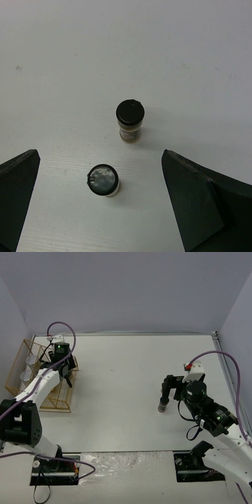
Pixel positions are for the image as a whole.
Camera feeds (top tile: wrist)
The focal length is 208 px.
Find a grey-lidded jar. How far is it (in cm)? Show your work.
Location: (104, 180)
Edges: (103, 163), (103, 196)
Apparent span = 196 − 163 = 33 px
Physical span ≈ 4.0 cm
Depth = focal length × physical span / apparent span = 208 × 4.0 / 33 = 25.2 cm
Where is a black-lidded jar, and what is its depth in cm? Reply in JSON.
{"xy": [130, 119], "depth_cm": 29.1}
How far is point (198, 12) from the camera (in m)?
0.471
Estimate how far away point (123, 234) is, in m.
0.333
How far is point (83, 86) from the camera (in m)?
0.442
